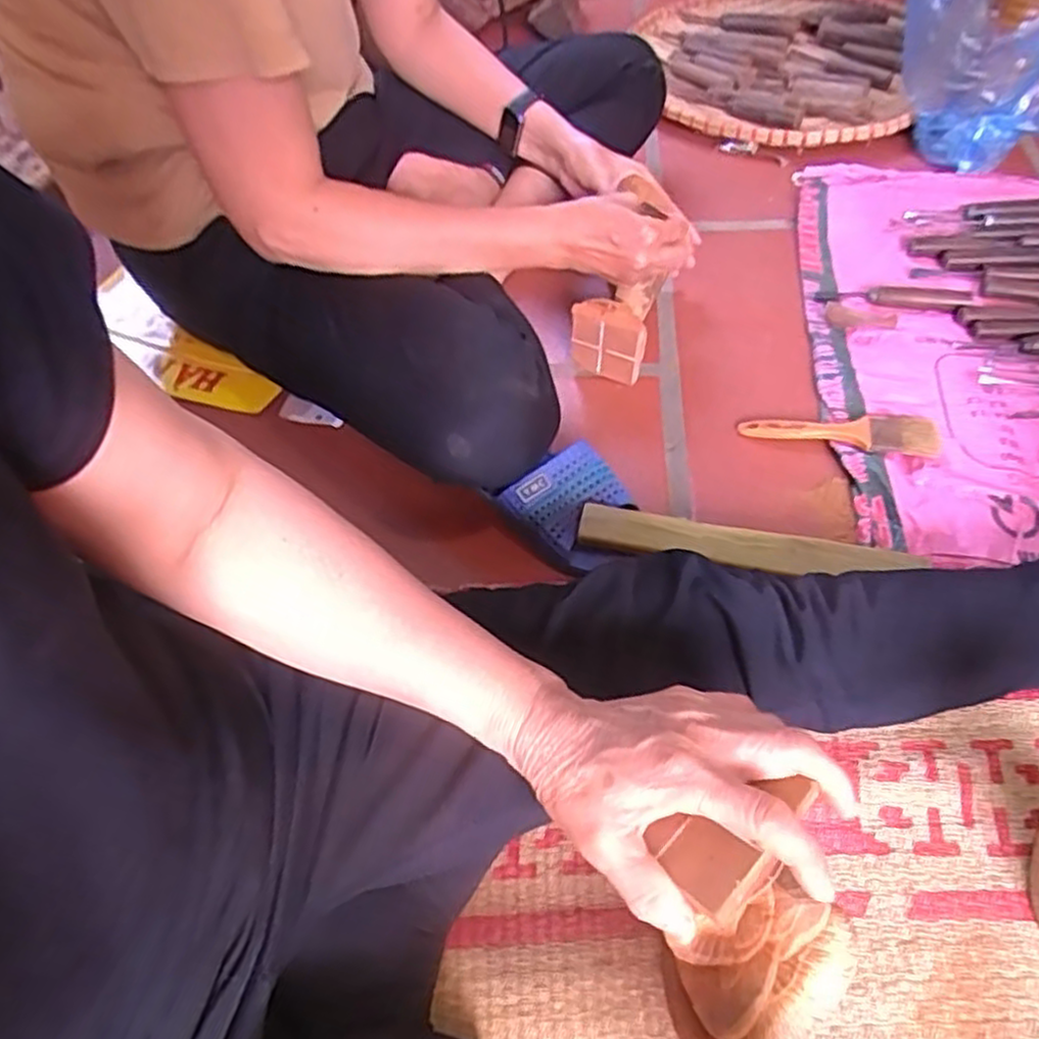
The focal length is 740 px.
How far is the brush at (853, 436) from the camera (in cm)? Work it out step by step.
Edges: (740, 423), (940, 442)
Physical size parallel to the image plane: about 19.0 cm
Apparent size = sqrt((940 - 740)^2 + (442 - 423)^2) = 201 px
Distance from the camera = focal length * physical size / apparent size = 740 * 19.0 / 201 = 70.0 cm
